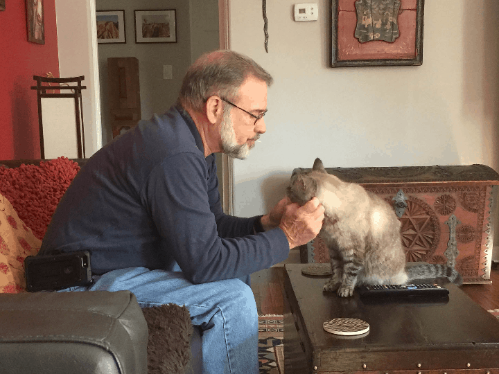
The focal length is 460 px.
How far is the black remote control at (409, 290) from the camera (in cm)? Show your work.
Opposite edges: (359, 290), (448, 290)
Real size parallel to the image plane ≈ 26.0 cm
Size in pixels = 448 - 359 = 89 px
Distance = focal length * real size / size in pixels = 460 * 26.0 / 89 = 134.4 cm
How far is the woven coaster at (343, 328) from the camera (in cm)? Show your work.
Opposite edges: (322, 326), (369, 326)
Real size parallel to the image plane ≈ 11.2 cm
Size in pixels = 369 - 322 = 47 px
Distance = focal length * real size / size in pixels = 460 * 11.2 / 47 = 109.6 cm
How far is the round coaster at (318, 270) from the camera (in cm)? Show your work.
Opposite edges: (301, 270), (331, 269)
Real size parallel to the image plane ≈ 10.6 cm
Size in pixels = sqrt((331 - 301)^2 + (270 - 269)^2) = 30 px
Distance = focal length * real size / size in pixels = 460 * 10.6 / 30 = 162.5 cm
